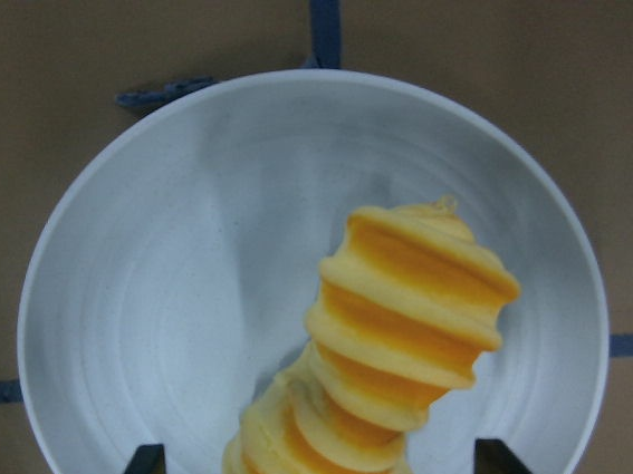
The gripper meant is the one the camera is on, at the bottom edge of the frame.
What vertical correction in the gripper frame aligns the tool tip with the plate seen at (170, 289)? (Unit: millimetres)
47 up
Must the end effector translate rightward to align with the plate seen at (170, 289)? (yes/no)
no
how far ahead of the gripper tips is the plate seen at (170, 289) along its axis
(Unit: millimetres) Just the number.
40
